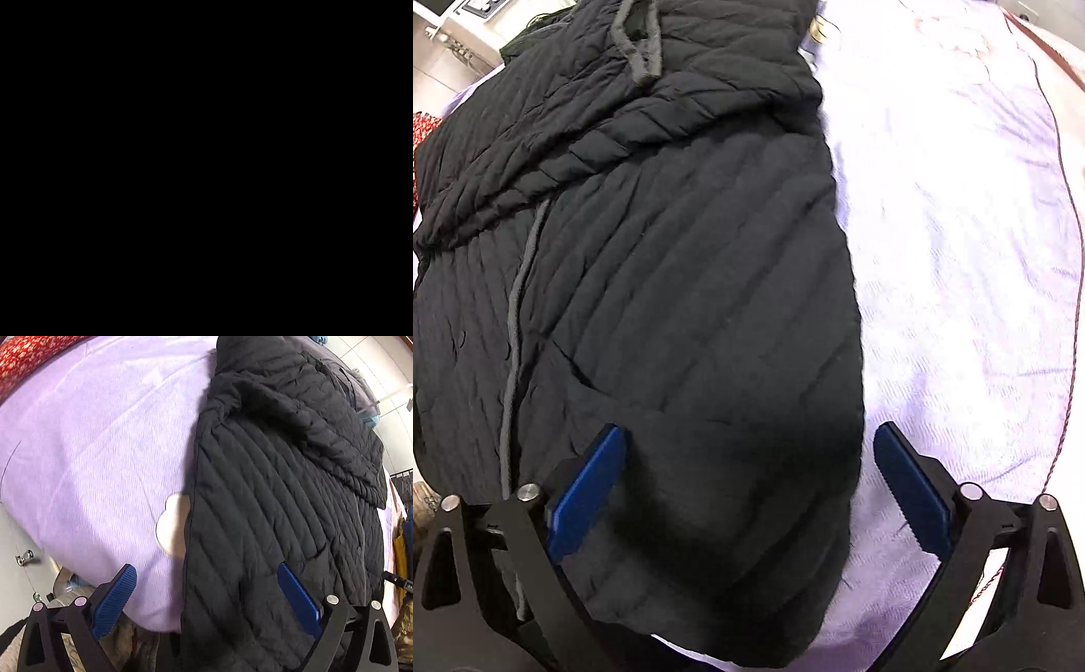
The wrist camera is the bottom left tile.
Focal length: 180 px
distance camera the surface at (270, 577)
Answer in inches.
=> 5.6
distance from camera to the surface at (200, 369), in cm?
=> 23.1
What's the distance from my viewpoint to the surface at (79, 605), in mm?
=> 56
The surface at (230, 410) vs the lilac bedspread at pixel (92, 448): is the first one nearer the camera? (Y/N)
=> N
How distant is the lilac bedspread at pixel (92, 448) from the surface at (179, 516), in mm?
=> 119
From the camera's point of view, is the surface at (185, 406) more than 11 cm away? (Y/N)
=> Y
